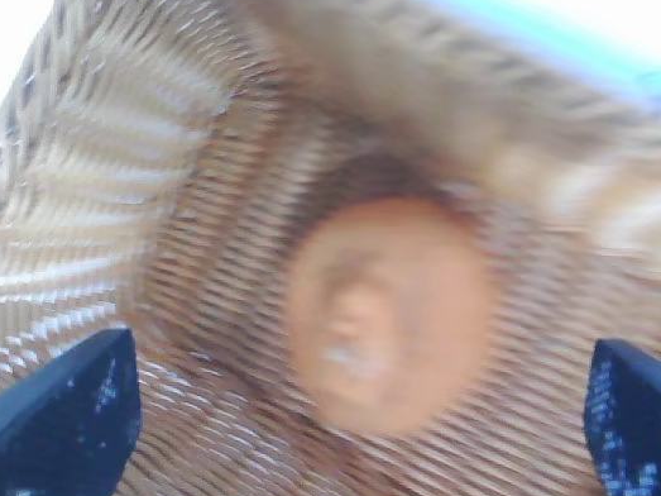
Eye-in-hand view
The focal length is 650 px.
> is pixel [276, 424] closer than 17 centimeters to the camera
no
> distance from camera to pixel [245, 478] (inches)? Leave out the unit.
9.1
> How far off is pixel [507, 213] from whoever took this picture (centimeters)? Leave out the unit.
23.4
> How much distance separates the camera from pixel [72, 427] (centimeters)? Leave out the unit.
9.8
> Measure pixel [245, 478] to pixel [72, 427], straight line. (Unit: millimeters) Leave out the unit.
145
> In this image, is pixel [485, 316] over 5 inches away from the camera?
yes
